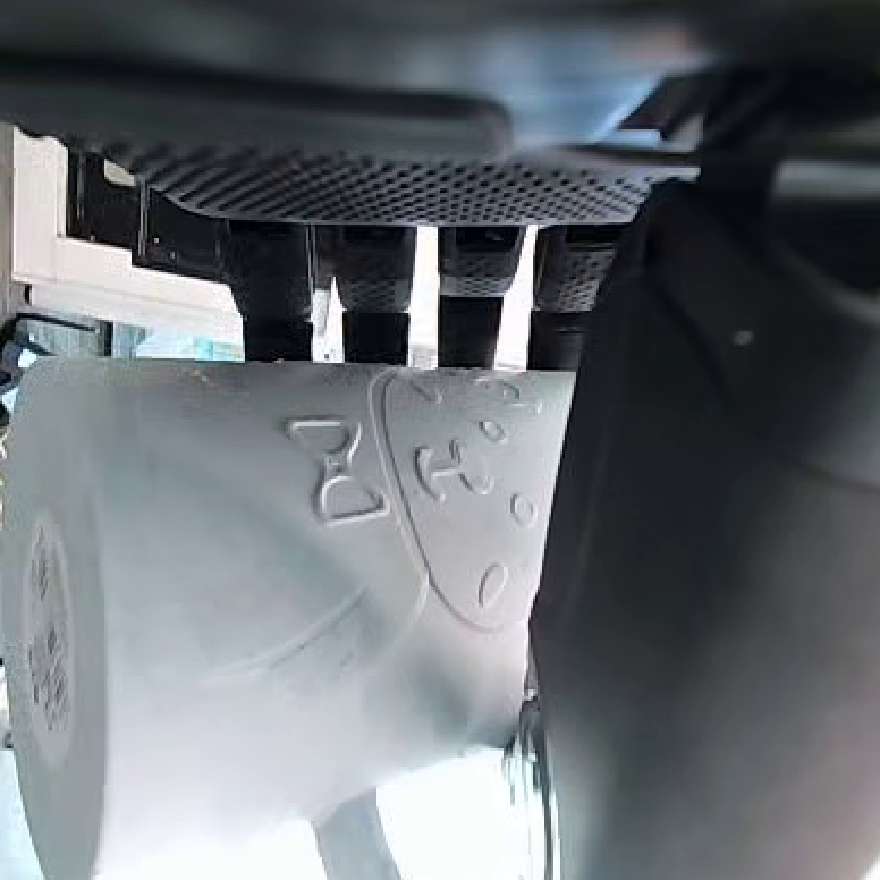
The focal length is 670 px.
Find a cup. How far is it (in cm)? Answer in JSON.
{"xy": [261, 611], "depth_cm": 7.5}
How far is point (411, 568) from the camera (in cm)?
8.5
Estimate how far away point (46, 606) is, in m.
0.084
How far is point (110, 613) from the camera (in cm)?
7.0
